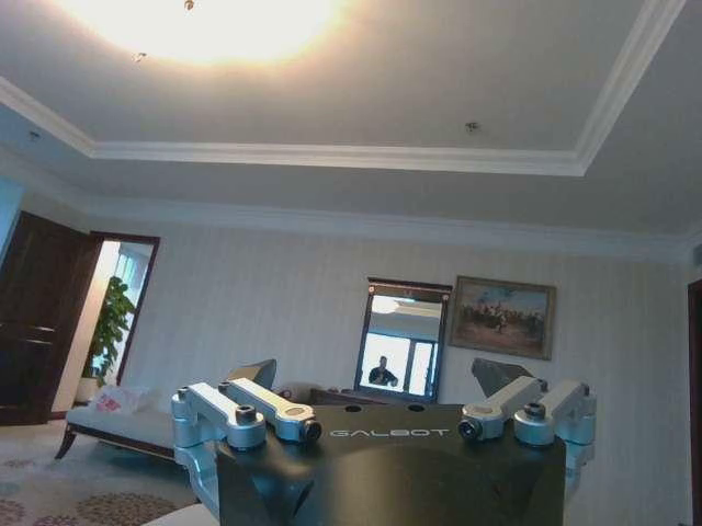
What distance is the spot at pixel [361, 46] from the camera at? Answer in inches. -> About 86 inches from the camera.
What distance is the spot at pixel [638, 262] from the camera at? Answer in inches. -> About 137 inches from the camera.
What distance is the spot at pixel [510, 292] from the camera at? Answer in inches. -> About 144 inches from the camera.
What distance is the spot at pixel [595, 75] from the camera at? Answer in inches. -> About 83 inches from the camera.
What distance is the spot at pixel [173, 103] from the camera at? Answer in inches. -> About 117 inches from the camera.
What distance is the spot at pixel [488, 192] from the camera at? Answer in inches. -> About 128 inches from the camera.
